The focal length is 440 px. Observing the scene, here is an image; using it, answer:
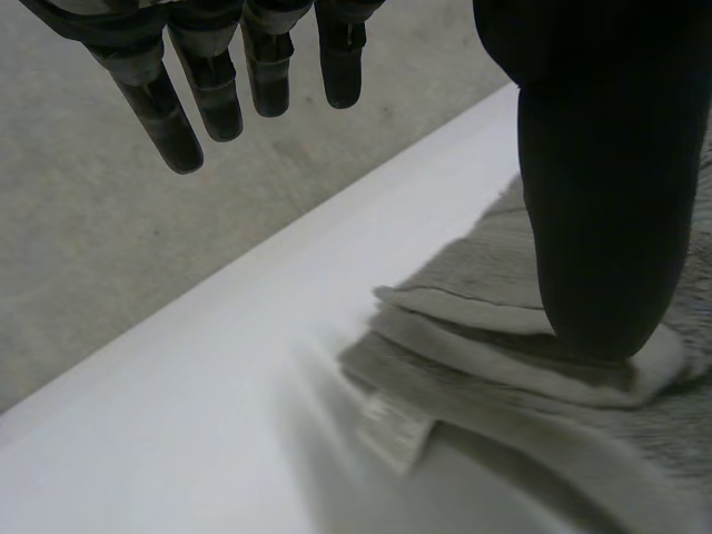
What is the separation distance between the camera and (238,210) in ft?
2.259

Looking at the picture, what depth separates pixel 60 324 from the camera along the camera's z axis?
2.055 ft

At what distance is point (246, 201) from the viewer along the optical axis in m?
0.690

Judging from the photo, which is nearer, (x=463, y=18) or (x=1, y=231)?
(x=1, y=231)

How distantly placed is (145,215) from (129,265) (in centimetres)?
7.8

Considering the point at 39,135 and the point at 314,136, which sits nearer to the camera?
the point at 39,135

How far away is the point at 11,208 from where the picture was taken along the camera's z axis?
574 millimetres

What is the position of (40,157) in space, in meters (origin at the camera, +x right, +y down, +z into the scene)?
(-0.420, -0.150, 0.574)

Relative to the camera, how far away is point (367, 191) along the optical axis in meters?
0.671

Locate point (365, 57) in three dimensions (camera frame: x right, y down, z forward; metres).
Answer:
(0.014, -0.350, 0.713)

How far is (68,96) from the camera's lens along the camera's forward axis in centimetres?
57.1

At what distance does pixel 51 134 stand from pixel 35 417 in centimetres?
36.7

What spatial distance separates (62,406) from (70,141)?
1.135 feet

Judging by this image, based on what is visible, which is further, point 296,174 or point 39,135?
point 296,174

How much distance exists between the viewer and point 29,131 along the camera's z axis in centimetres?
56.3

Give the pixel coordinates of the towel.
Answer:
[501,335]

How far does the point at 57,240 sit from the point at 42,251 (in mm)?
24

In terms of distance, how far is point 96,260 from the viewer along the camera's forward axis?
62.6 cm
